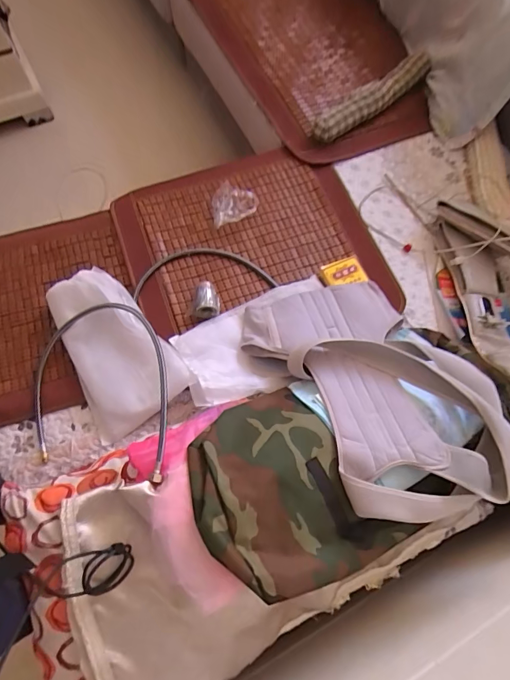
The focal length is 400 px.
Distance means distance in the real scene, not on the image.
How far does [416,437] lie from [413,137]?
89.9 cm

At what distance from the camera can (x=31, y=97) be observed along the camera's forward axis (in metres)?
1.52

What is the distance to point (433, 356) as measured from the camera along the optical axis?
78.4 cm

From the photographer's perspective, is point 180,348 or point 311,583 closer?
point 311,583

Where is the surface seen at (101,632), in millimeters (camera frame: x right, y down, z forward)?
(-230, 439, 594)

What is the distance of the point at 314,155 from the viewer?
1.11 meters

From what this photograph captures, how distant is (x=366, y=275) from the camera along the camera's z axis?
0.92m

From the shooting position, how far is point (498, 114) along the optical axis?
3.348 feet

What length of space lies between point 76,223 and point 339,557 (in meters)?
0.91

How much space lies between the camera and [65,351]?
0.84 meters

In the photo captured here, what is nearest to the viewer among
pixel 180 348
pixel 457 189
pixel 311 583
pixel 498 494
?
pixel 311 583

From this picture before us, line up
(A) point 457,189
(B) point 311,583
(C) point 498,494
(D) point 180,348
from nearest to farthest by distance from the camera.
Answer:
(B) point 311,583, (C) point 498,494, (D) point 180,348, (A) point 457,189

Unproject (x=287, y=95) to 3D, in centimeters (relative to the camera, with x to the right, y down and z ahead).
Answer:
(9.1, -68.1, 113.1)

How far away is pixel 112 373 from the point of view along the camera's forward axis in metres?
0.82

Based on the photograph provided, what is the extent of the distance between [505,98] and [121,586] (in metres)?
1.33

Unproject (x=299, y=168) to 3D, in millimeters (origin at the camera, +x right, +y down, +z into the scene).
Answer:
(117, -450, 1065)

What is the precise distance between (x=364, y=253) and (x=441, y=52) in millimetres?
627

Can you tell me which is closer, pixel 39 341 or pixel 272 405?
pixel 272 405

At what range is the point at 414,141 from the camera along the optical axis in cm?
111.2

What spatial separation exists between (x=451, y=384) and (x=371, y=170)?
656mm

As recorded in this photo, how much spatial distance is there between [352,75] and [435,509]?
48.40 inches

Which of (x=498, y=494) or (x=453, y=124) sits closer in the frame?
(x=498, y=494)

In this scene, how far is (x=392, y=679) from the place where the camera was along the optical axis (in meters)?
0.56
